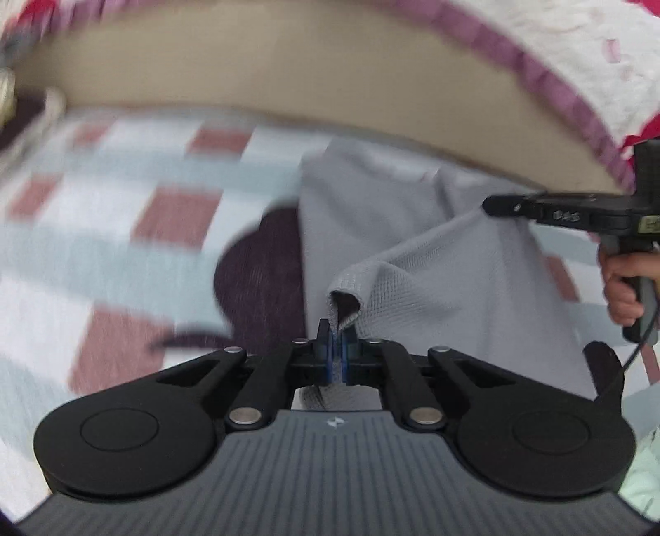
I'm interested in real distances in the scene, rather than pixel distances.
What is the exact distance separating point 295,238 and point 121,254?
15.5 centimetres

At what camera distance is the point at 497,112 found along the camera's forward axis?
355 mm

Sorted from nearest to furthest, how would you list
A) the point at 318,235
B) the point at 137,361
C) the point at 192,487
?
the point at 192,487 < the point at 137,361 < the point at 318,235

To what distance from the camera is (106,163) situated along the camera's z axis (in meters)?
0.287

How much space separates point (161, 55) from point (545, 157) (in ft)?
1.965

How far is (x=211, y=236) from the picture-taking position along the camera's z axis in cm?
24.6

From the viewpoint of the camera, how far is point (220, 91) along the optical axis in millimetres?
336

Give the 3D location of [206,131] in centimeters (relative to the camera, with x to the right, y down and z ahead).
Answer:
(-17.3, -17.8, 35.9)

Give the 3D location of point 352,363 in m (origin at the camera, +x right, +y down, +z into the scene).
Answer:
(0.006, 0.033, 0.099)

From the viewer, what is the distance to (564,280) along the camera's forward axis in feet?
0.988

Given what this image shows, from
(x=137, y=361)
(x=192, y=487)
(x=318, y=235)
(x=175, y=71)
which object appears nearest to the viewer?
(x=192, y=487)

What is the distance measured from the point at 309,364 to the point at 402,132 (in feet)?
1.242

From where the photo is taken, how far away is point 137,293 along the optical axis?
0.643ft

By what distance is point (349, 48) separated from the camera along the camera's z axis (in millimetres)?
301

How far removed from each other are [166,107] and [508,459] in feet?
1.563

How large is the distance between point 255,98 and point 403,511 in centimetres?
41.8

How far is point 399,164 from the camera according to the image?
15.01 inches

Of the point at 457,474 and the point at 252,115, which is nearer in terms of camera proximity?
the point at 457,474

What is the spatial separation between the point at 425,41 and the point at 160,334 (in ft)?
1.327

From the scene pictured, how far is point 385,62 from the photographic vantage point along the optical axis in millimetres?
314

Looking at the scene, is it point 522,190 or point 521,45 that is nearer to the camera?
point 521,45

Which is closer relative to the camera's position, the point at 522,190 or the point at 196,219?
the point at 196,219

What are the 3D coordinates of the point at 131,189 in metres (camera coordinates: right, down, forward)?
(-0.216, -0.080, 0.266)
